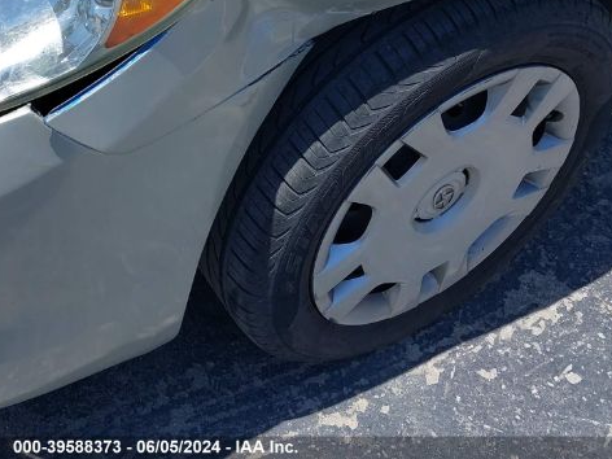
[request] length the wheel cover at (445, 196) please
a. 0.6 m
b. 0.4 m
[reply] b
